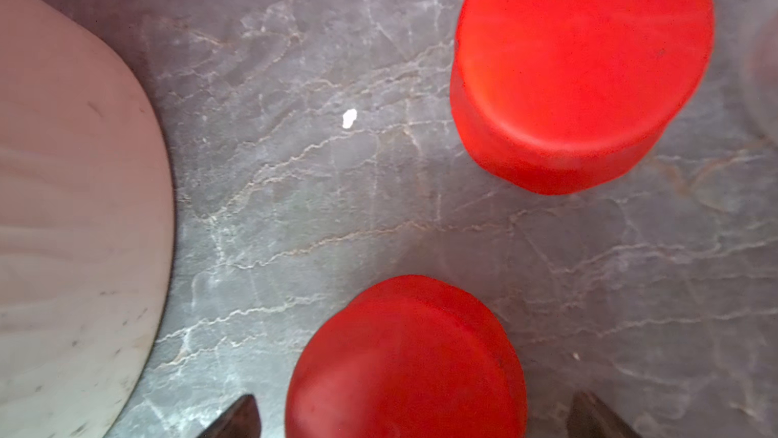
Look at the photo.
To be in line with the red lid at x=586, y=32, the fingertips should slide 0.044 metres to the right.
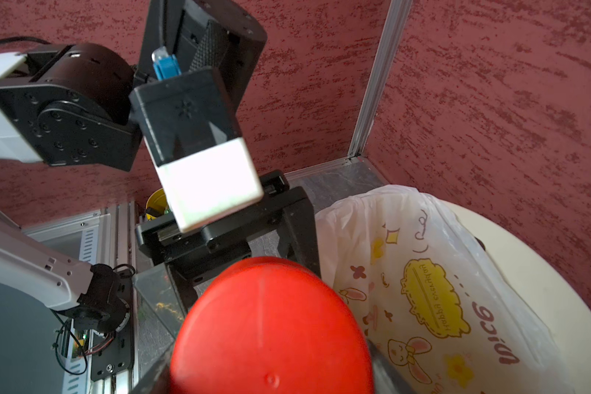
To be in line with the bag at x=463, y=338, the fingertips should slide 0.249 metres to the right.
